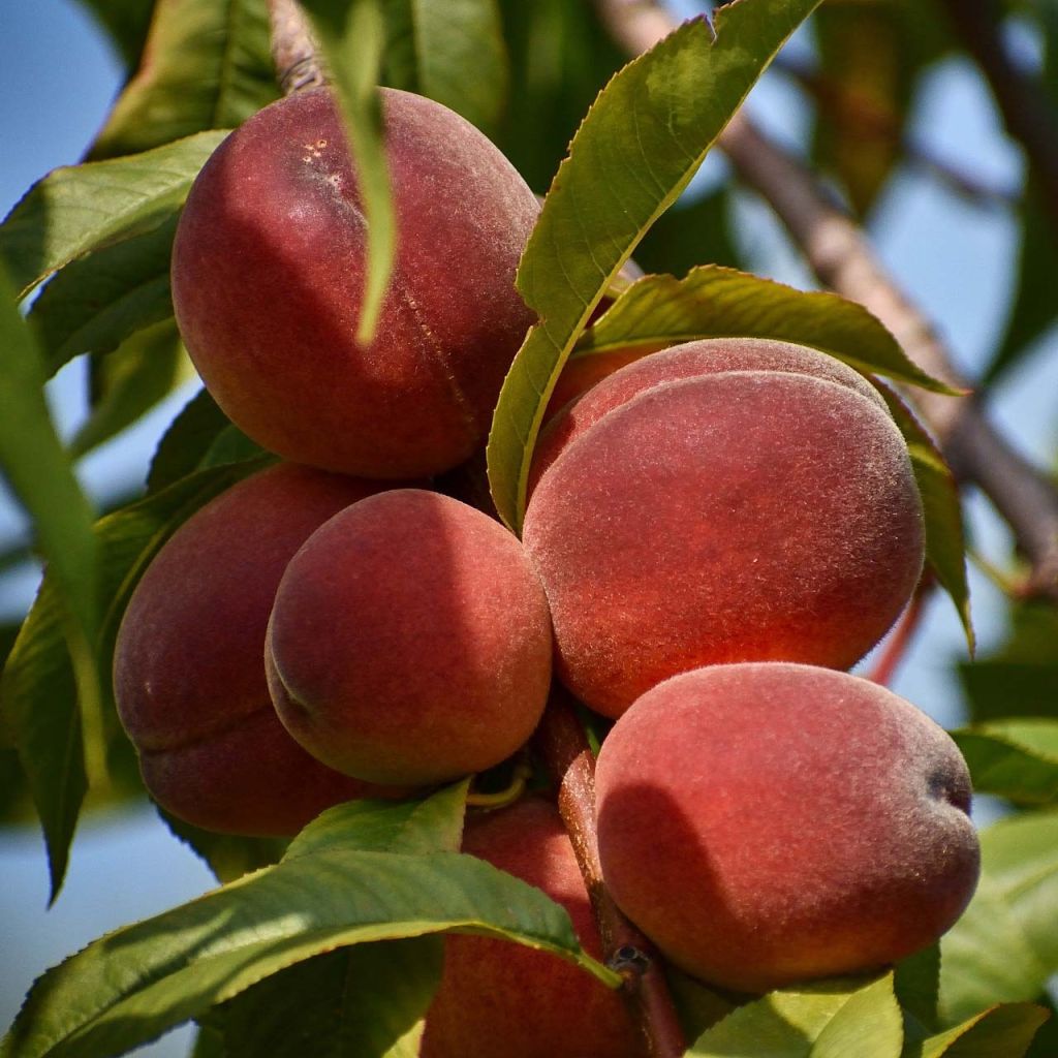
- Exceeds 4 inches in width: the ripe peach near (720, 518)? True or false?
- false
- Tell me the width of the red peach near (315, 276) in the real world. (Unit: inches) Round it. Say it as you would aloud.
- three inches
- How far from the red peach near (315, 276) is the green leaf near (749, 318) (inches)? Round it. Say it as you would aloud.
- three inches
